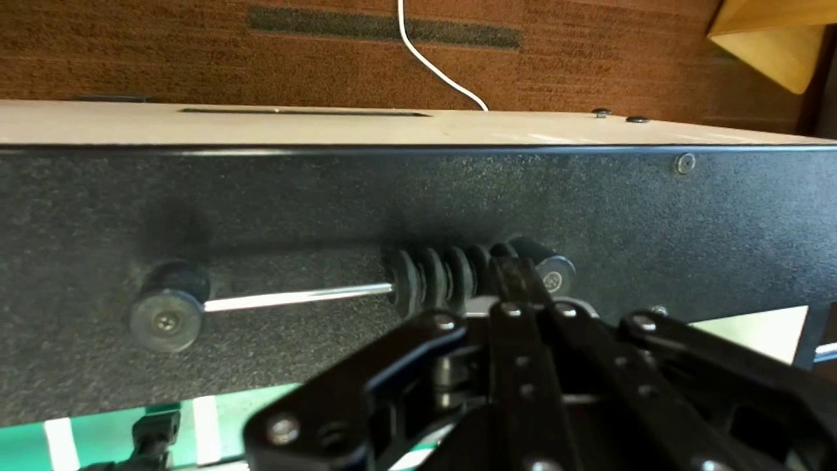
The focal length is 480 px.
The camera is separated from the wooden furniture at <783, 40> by 1415 millimetres.
